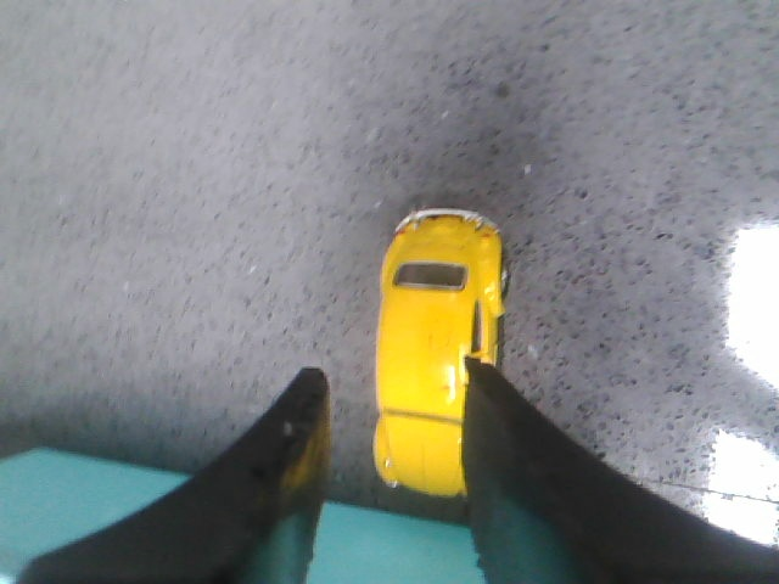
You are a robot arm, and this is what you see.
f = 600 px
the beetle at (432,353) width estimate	0.045 m
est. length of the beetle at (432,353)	0.106 m
